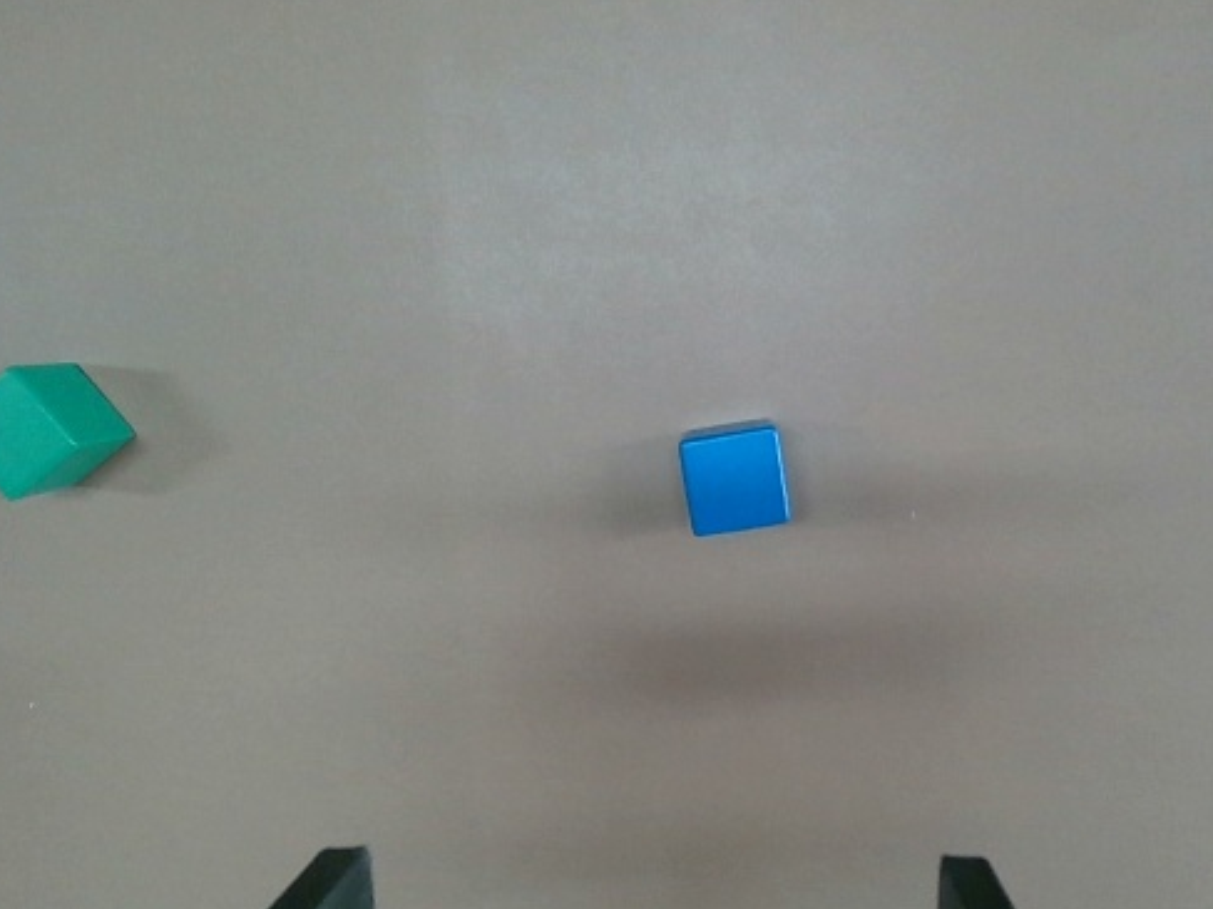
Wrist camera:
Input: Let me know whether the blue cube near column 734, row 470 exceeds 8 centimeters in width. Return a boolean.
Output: false
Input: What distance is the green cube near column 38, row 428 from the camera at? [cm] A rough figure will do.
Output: 47 centimeters
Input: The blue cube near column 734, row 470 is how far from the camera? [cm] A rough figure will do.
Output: 48 centimeters
